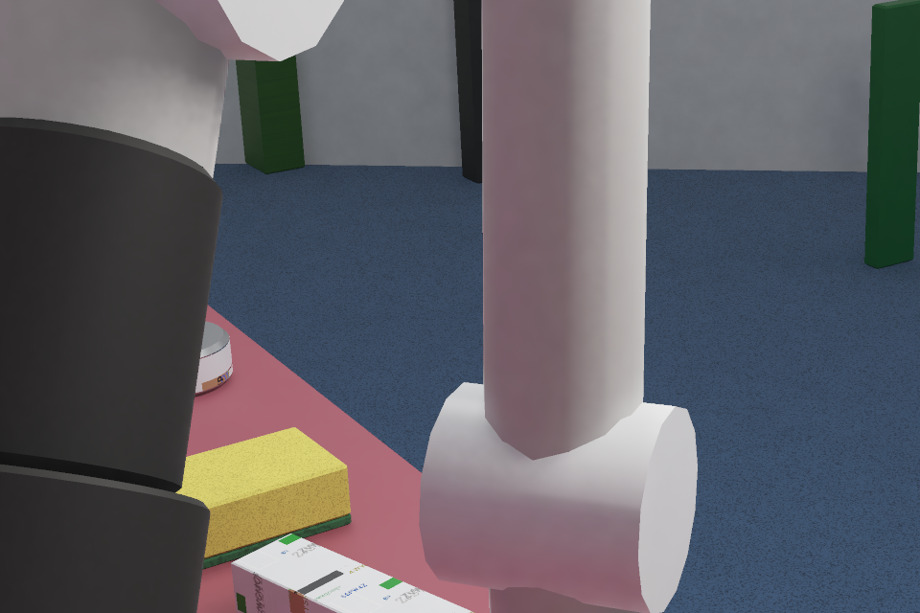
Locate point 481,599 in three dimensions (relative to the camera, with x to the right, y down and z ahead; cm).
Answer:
(1.2, 16.5, 99.5)

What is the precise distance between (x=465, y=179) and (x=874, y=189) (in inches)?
42.03

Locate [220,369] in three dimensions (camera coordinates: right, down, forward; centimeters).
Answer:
(-17.7, 4.6, 130.2)

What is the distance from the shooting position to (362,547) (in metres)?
1.061

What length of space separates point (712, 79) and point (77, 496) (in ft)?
11.956

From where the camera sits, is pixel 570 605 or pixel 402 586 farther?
pixel 402 586

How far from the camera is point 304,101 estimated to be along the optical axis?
4133mm

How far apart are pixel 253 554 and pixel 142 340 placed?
61.8cm

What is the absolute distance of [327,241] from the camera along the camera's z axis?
3615 mm

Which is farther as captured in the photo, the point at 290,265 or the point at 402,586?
the point at 290,265

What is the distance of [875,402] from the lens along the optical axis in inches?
106.81

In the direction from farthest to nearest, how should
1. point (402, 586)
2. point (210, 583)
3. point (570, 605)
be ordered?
point (210, 583) → point (402, 586) → point (570, 605)

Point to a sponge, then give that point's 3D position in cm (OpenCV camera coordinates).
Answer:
(266,492), at (-11.5, 11.1, 105.2)

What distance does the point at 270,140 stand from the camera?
13.451ft

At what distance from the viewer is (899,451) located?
2.546 meters

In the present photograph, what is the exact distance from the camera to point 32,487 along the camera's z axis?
350mm

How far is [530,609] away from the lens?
0.692m

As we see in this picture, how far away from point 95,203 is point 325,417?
0.884m
